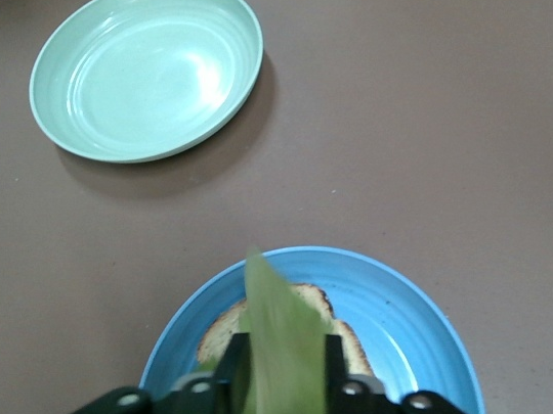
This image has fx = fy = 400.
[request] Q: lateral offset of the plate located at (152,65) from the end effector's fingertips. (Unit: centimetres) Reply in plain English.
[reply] Just about 13.0cm left.
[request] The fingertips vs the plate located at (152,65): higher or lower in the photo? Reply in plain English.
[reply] The fingertips are lower in the photo.
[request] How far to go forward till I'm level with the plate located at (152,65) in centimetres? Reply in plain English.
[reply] 20.4cm ahead.
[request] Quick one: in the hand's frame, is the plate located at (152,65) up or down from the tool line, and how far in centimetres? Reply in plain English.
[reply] Move 16.9cm up.
